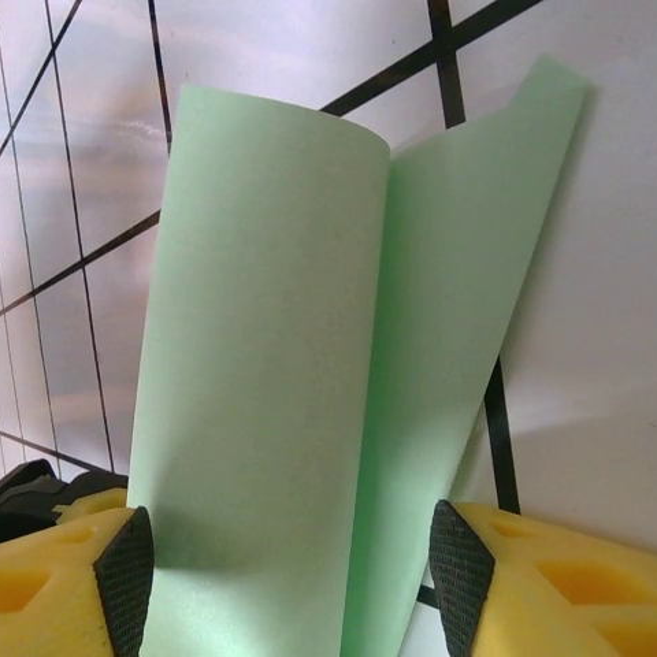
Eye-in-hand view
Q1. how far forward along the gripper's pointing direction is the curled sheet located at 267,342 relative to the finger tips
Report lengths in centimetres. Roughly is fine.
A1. 1 centimetre

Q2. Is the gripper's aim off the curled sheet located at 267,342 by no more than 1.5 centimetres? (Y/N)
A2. N

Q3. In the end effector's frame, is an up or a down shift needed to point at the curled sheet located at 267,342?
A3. up

